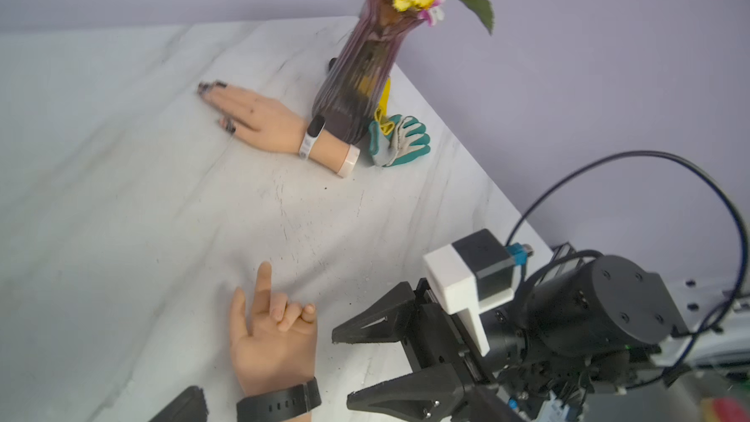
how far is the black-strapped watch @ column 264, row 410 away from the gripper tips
165 millimetres
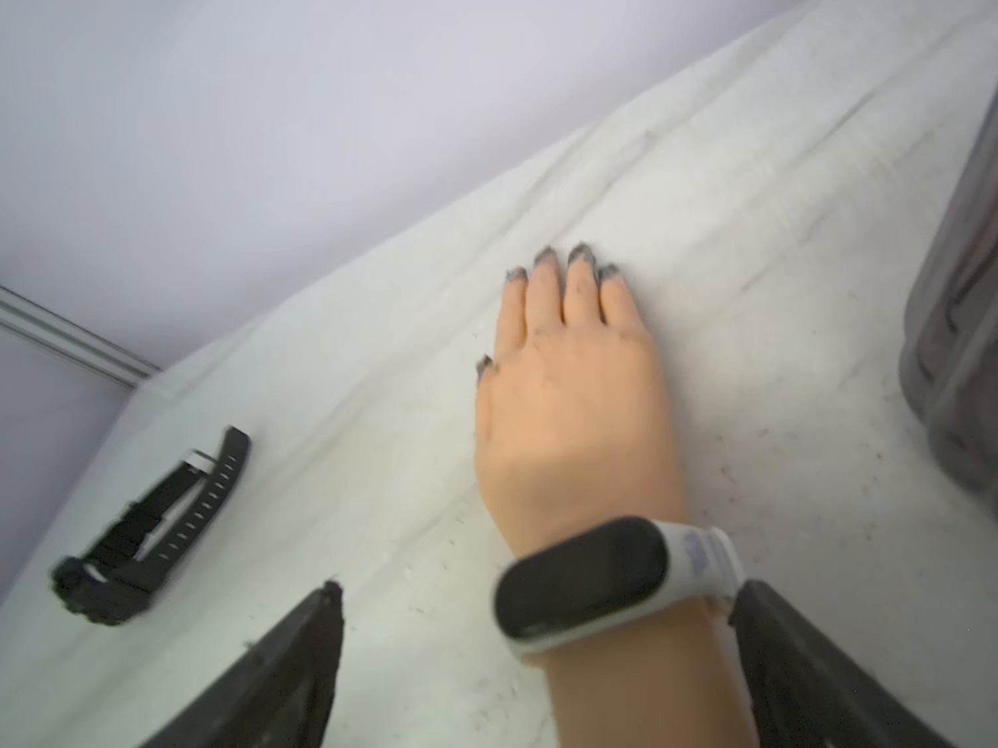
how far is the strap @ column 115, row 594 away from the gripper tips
325 millimetres
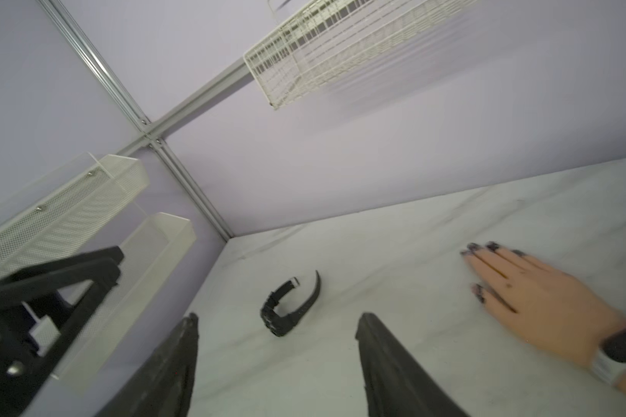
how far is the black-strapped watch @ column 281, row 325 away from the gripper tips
384 millimetres
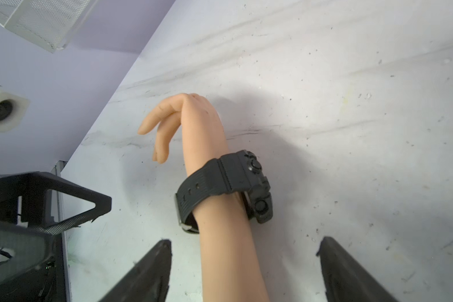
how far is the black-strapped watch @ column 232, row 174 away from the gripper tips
51 millimetres
